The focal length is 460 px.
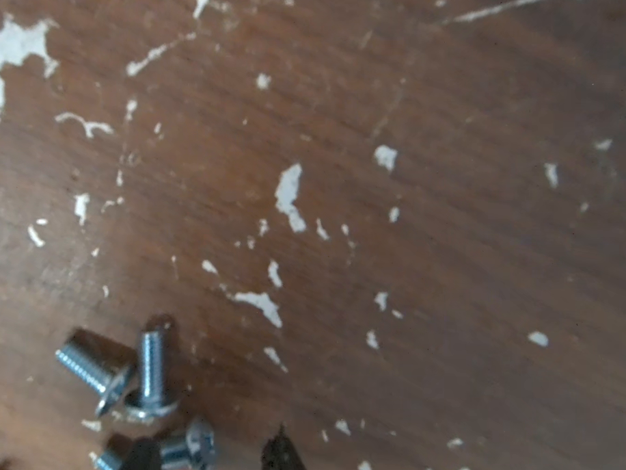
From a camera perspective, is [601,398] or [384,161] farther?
[601,398]

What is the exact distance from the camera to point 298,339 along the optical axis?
10.0 centimetres

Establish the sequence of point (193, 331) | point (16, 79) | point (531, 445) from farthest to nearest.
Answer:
point (531, 445)
point (193, 331)
point (16, 79)

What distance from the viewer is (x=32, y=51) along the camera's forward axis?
7.4cm

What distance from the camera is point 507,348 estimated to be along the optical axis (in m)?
0.108

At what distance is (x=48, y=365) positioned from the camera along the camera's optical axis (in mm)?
93

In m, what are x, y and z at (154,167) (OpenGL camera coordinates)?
(-0.031, 0.012, -0.084)

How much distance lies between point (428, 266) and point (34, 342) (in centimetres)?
8.4

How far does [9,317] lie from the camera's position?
0.088 m

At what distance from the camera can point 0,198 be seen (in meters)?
0.080

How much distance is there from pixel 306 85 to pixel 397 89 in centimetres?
1.6

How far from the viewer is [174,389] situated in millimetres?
98

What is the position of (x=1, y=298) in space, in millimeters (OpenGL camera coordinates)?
(-66, -13, -86)

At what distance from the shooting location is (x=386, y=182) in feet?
0.305

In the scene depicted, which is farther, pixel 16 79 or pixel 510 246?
pixel 510 246

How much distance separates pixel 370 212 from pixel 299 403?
0.043 m

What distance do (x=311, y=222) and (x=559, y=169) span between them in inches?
1.82

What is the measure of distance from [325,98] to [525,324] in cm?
6.0

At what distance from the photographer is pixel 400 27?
0.278 feet

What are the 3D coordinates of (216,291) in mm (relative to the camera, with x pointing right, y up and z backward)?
(-20, -11, -94)

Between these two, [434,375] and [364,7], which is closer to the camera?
[364,7]

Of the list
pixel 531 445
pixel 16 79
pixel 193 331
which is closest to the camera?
pixel 16 79

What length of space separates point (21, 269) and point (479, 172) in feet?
0.303
